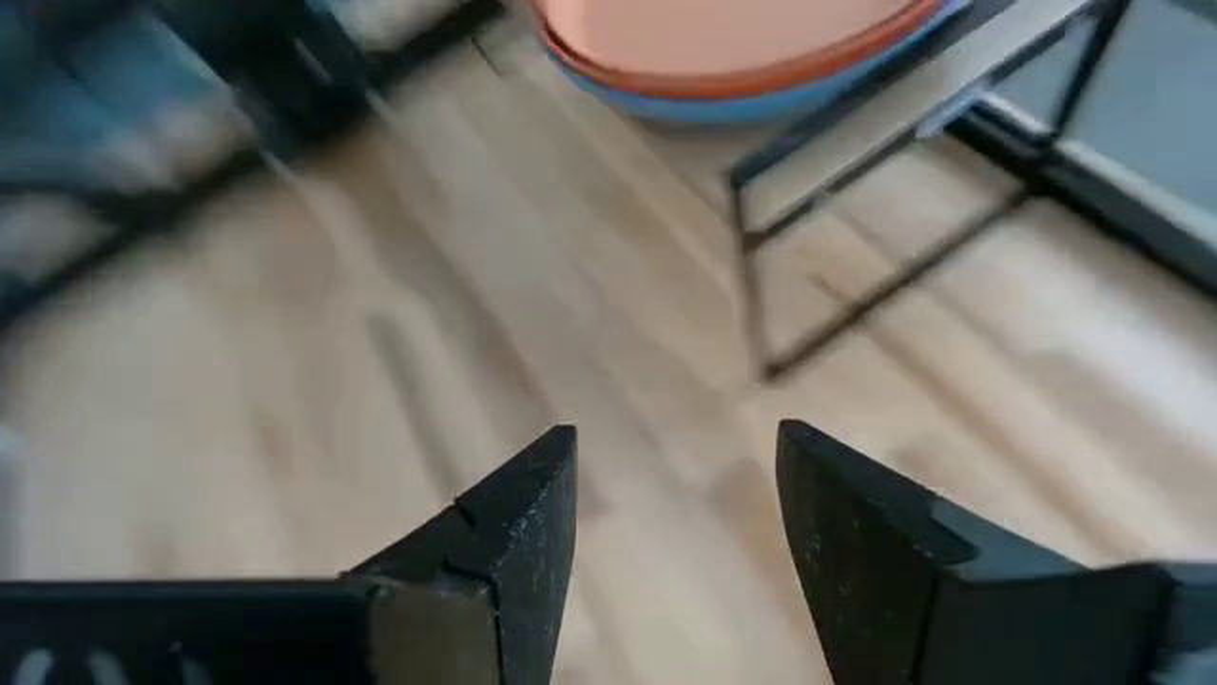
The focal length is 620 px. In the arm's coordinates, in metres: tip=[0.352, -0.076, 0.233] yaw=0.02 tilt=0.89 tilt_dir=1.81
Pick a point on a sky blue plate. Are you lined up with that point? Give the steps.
Sky blue plate: at (761, 99)
Going straight down, the gripper lands at: (762, 604)
Error right in the picture ≈ 0.026 m
Error up in the picture ≈ 0.150 m
Picture right, in the arm's axes = (cos(yaw), sin(yaw)) = (cos(0.02), sin(0.02)) = (1.000, 0.020)
Picture up, in the arm's axes = (-sin(yaw), cos(yaw)) = (-0.020, 1.000)
Move = error right × picture right + error up × picture up = 0.026 × (1.000, 0.020) + 0.150 × (-0.020, 1.000) = (0.023, 0.151) m
Goal = tip + move = (0.352, -0.076) + (0.023, 0.151) = (0.375, 0.075) m
Length of the move = √(0.023² + 0.151²) = 0.153 m
Lined up (within 0.02 m)? 0.153 ≥ 0.02, so no
